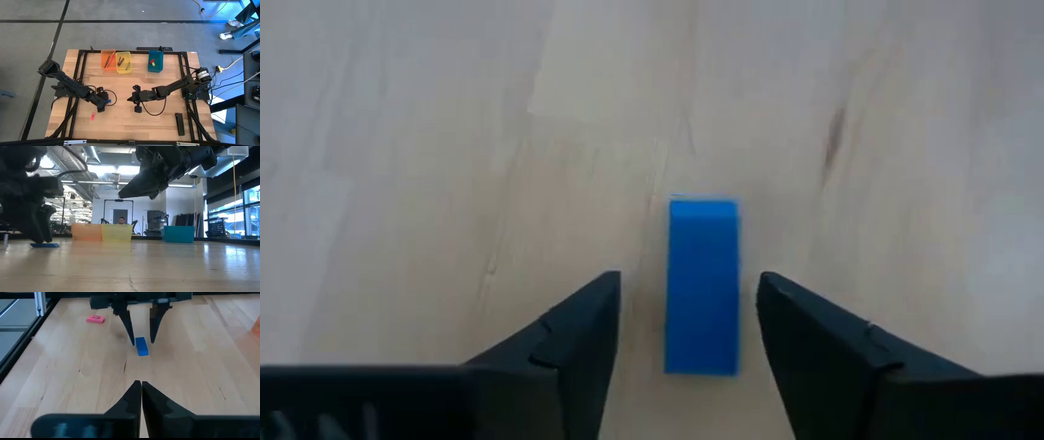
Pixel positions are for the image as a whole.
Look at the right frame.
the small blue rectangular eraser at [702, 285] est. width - 0.8 inches
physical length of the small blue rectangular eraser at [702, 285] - 1.9 inches
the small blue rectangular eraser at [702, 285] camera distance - 4.2 inches
